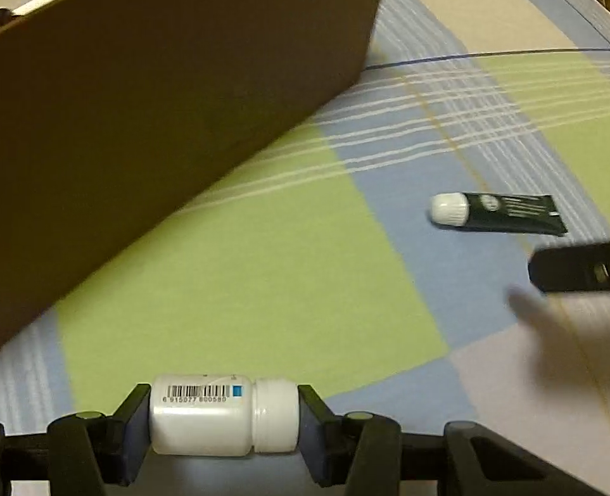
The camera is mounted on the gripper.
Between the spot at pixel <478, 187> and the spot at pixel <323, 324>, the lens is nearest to the spot at pixel <323, 324>.
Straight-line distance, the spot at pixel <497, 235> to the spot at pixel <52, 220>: 20.1 centimetres.
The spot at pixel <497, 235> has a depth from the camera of 22.6 centimetres.
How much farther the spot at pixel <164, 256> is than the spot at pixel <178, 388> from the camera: 6.1 centimetres.
